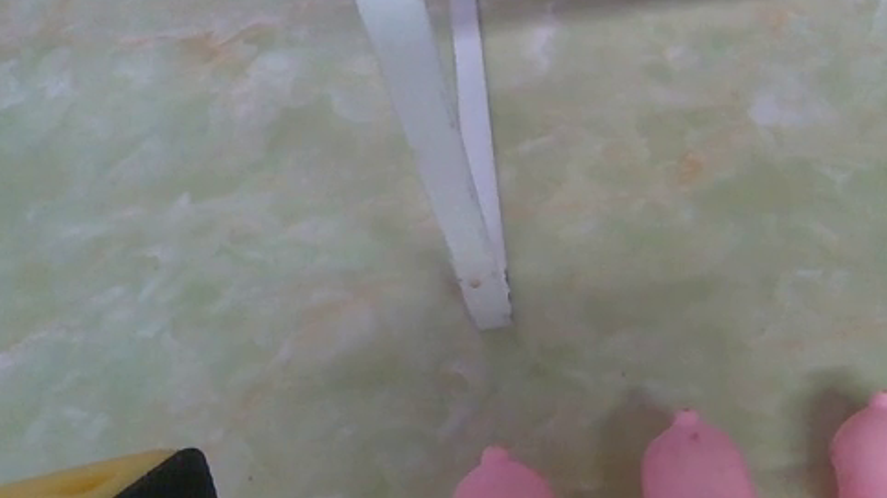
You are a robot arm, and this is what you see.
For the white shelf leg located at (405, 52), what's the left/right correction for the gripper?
Left 3.0 cm.

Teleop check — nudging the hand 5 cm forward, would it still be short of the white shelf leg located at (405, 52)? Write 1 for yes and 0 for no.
1

